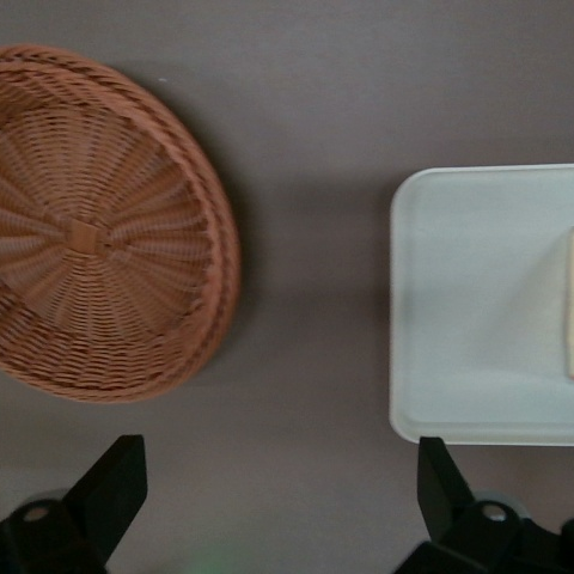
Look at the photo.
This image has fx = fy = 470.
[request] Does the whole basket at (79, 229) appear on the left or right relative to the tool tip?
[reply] left
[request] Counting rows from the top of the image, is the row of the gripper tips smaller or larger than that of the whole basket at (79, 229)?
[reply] larger
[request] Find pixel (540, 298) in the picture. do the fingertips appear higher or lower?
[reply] lower
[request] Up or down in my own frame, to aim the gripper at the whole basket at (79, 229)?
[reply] up
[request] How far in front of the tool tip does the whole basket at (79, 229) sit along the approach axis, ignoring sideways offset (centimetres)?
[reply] 25.8 cm
